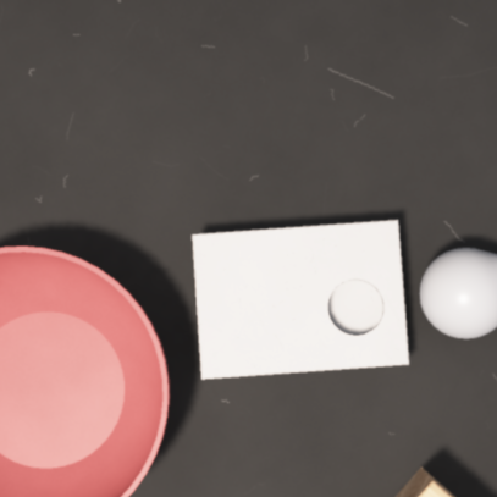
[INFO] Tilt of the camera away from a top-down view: 7 degrees
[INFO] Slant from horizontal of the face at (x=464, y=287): 12 degrees
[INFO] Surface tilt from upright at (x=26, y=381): 90 degrees
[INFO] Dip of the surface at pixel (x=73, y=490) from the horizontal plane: 46 degrees
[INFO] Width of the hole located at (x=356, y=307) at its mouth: 0.024 m
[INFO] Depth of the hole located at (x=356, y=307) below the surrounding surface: 0.008 m
